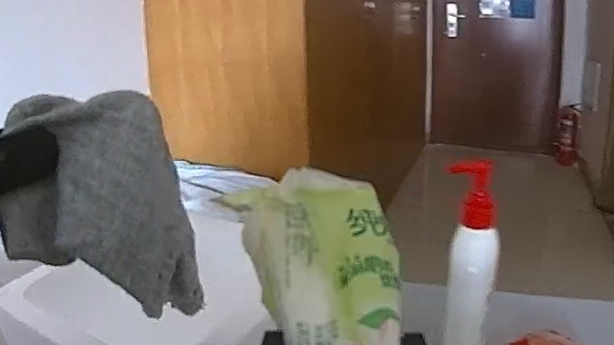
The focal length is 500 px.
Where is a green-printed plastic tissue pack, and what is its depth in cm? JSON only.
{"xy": [317, 239], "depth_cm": 13.0}
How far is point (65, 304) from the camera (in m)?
0.31
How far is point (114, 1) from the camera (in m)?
1.36
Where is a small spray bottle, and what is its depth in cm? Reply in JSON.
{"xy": [474, 249], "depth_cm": 38.5}
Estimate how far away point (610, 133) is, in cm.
249.2
